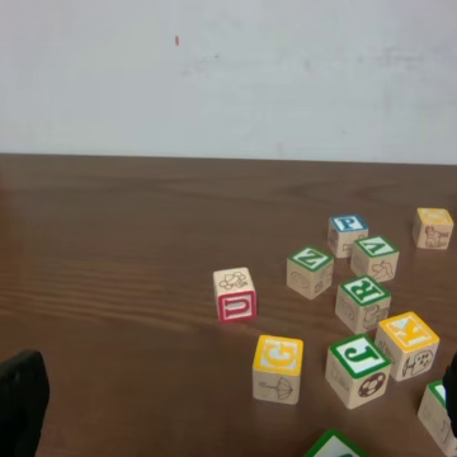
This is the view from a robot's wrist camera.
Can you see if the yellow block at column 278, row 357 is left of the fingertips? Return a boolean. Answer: false
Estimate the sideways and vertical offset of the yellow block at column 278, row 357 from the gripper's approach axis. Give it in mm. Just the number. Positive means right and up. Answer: 23, -118
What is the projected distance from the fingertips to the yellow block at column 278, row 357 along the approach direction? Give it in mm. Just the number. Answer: 131
